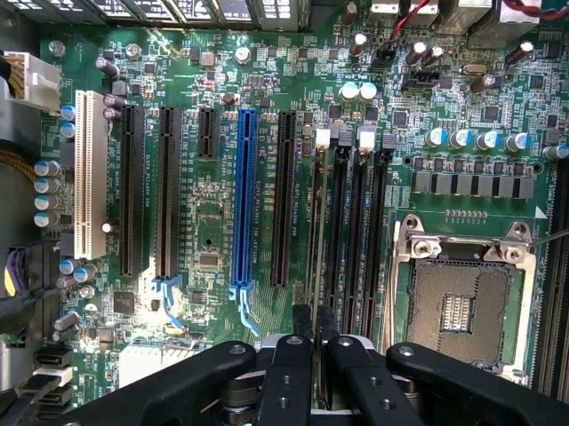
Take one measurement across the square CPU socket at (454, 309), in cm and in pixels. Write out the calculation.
Actual size: about 4.9 cm
Edges: (410, 305), (503, 315)
Size in pixels = sqrt((503 - 410)^2 + (315 - 305)^2) = 94 px
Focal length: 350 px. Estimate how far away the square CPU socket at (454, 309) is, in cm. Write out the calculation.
Distance from the camera = focal length * actual size / size in pixels = 350 * 4.9 / 94 = 18.2 cm
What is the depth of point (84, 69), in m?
0.184
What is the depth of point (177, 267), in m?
0.191
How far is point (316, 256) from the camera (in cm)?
18.6
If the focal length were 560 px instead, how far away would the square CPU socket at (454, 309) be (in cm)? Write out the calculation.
Distance from the camera = focal length * actual size / size in pixels = 560 * 4.9 / 94 = 29.2 cm
